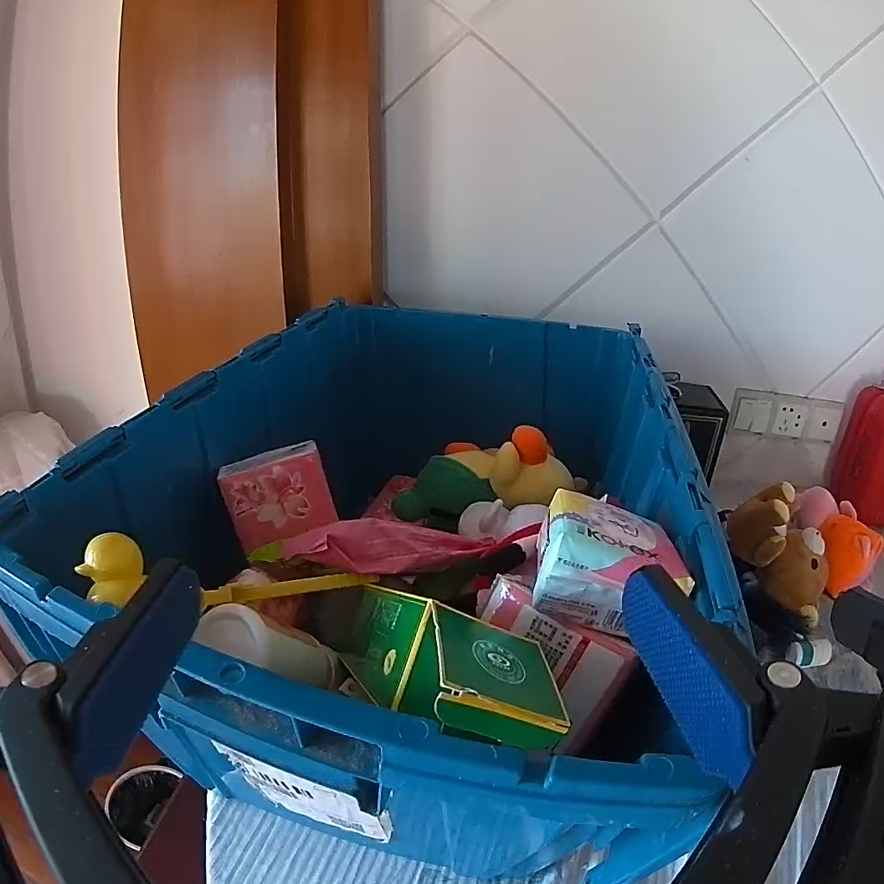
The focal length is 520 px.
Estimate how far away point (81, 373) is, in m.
1.065
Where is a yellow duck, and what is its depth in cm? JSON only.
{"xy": [111, 563], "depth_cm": 23.1}
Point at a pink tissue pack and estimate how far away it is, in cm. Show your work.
Location: (279, 492)
Opposite edges: (229, 517), (326, 481)
Size in pixels = sqrt((326 - 229)^2 + (517 - 481)^2) = 103 px
True size: about 8.6 cm
Depth = focal length * true size / size in pixels = 520 * 8.6 / 103 = 43.4 cm
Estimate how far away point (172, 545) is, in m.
0.370
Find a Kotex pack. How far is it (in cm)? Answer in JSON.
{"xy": [600, 555], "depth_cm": 21.3}
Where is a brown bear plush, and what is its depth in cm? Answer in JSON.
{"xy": [773, 546], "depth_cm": 47.6}
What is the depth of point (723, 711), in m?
0.061
